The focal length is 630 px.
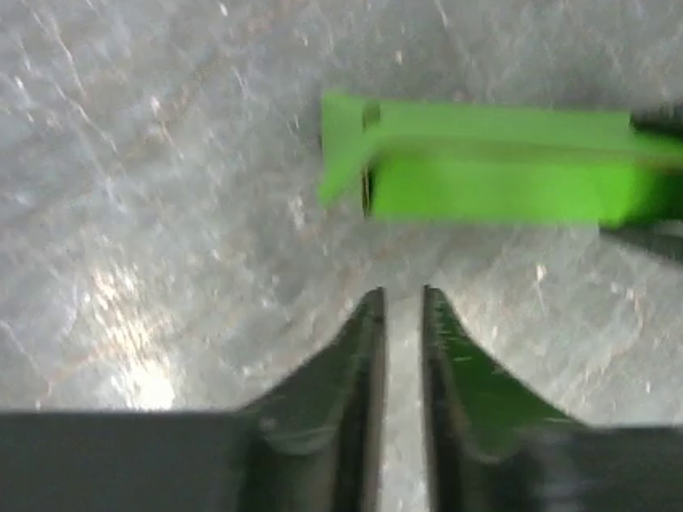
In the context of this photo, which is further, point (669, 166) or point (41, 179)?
point (41, 179)

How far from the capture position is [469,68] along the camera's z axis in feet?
0.751

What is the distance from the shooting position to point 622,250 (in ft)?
0.789

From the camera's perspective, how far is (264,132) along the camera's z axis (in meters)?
0.220

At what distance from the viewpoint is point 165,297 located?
0.218 metres

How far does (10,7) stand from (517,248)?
0.190 meters

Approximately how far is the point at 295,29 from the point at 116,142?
71 mm

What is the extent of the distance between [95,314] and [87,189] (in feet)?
0.134

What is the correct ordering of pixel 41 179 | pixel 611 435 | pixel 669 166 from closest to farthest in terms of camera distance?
pixel 611 435 < pixel 669 166 < pixel 41 179

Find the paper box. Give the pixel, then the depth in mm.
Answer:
[530, 168], 145 mm

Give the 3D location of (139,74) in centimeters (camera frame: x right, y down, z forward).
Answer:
(-6.7, -6.0, 21.4)

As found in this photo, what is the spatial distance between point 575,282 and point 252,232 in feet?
0.406

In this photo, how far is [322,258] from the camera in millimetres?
225

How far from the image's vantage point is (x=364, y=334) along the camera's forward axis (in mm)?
116

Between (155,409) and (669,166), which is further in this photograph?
(155,409)

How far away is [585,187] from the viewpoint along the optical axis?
0.487 ft

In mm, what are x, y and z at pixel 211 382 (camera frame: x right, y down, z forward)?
(-43, 42, 222)

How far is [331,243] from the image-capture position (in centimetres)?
22.5
